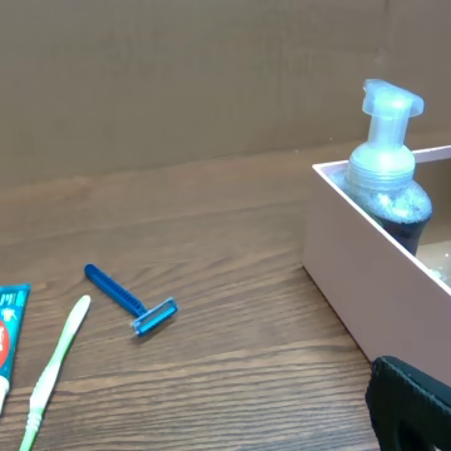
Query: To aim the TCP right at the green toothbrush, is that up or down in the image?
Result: It has to go down to point at the green toothbrush.
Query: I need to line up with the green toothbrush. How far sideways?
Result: Should be 91 millimetres left.
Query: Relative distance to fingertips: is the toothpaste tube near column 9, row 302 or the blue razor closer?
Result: Should be the blue razor.
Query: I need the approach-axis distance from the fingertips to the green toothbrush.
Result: Estimated 138 millimetres.
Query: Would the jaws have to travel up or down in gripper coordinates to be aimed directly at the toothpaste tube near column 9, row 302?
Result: In the gripper's own frame, the vertical direction toward the toothpaste tube near column 9, row 302 is down.
